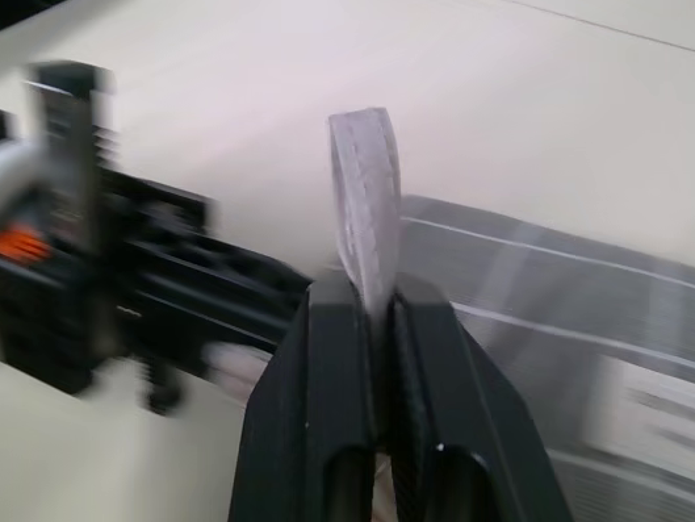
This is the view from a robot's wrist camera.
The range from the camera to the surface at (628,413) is 5.7 inches.
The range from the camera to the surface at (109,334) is 4.9 inches.
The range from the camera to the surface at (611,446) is 5.5 inches.
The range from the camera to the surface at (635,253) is 6.9 inches.
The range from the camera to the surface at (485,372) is 2.7 inches.
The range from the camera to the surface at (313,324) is 2.8 inches.
